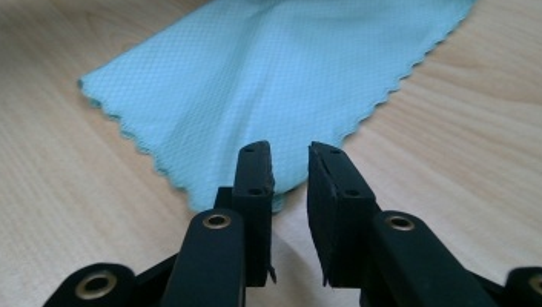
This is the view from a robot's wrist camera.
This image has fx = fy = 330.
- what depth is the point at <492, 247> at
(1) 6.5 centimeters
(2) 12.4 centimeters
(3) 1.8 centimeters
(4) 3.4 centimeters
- (2) 12.4 centimeters
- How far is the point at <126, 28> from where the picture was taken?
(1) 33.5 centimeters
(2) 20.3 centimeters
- (2) 20.3 centimeters
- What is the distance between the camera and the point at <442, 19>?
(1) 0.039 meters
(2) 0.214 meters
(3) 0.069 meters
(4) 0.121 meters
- (2) 0.214 meters
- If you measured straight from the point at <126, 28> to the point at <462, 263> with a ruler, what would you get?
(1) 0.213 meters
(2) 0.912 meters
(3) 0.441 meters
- (1) 0.213 meters
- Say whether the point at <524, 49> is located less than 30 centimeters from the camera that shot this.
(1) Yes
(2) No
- (1) Yes
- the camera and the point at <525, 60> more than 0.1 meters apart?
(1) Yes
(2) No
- (1) Yes
